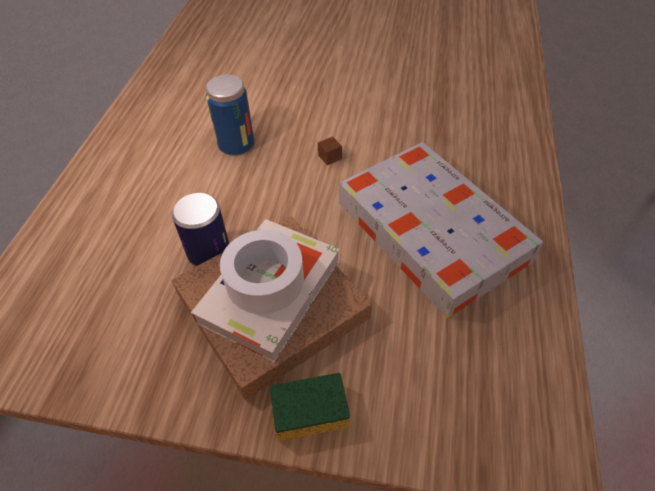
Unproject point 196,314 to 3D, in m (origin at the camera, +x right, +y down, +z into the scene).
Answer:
(-0.185, 0.097, 0.719)

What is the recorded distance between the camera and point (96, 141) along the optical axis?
1.06 metres

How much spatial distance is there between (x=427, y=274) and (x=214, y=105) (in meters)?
0.49

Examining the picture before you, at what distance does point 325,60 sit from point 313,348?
77.8 cm

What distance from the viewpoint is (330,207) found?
0.94 m

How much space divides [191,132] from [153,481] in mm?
847

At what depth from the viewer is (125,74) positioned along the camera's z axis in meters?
2.34

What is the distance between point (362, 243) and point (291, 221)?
0.423ft

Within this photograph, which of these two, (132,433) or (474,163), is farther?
(474,163)

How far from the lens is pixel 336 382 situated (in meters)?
0.69

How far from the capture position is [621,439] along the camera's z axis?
1.30m

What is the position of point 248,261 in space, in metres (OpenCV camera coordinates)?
(-0.118, 0.024, 0.764)

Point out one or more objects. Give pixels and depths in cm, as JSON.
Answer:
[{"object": "box", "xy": [438, 227], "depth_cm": 83.3}, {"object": "sponge", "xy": [309, 407], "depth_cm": 66.6}, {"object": "jar", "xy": [230, 114], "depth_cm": 94.6}]

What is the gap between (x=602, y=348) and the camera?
145.9 cm

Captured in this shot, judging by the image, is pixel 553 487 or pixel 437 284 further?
pixel 437 284

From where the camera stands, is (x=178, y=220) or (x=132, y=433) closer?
(x=132, y=433)

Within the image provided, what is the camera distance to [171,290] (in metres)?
0.83

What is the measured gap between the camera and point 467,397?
0.71 meters
